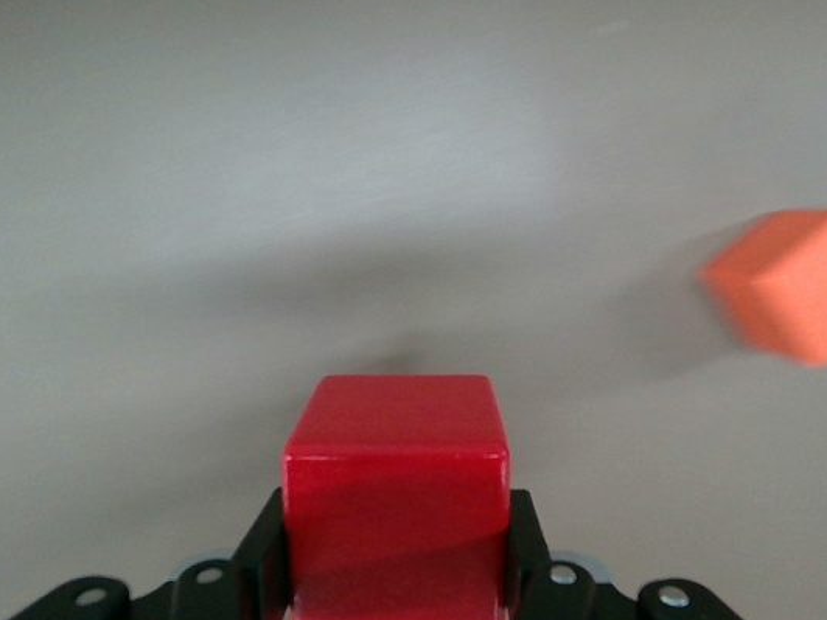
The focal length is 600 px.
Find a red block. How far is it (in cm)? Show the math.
Location: (394, 460)
Opposite edges: (285, 508), (509, 508)
Size in the image = 509 - 285 = 224 px
Physical size: about 5.1 cm
Depth = focal length * physical size / size in the image = 600 * 5.1 / 224 = 13.7 cm
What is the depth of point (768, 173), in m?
0.293
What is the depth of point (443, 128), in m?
0.272
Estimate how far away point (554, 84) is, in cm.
27.6
